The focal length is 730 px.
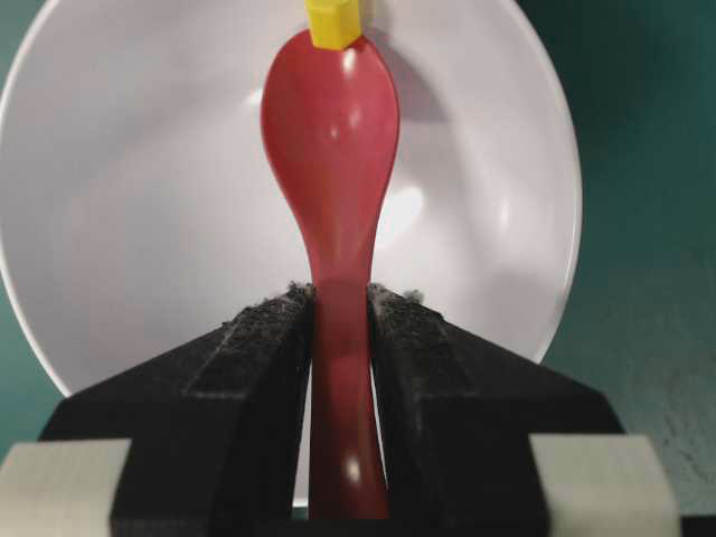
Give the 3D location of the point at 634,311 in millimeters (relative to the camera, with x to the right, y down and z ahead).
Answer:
(89, 10, 230)

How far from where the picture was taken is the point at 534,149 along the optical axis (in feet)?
0.610

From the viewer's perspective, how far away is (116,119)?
209mm

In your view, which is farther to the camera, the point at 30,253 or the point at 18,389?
the point at 18,389

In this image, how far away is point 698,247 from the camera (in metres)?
0.223

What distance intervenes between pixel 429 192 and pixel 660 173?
71 millimetres

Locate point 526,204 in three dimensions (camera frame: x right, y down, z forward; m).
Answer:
(0.046, -0.020, 0.192)

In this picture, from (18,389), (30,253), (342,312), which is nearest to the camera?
(342,312)

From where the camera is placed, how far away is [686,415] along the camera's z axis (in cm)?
23.2

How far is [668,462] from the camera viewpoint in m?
0.235

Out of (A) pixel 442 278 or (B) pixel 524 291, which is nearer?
(B) pixel 524 291

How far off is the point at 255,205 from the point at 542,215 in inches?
3.67

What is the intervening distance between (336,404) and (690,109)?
5.68 inches

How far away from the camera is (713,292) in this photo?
0.224 meters

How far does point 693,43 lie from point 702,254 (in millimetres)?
63

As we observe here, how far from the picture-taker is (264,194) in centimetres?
23.2

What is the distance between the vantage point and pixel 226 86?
0.725ft

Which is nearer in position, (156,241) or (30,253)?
(30,253)

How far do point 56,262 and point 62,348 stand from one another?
2.4 centimetres

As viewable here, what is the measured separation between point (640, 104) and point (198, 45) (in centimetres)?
13.3

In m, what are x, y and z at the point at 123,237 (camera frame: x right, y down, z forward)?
(-0.068, -0.012, 0.216)

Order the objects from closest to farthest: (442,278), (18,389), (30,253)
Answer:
(30,253)
(442,278)
(18,389)

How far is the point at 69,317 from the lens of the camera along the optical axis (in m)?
0.199
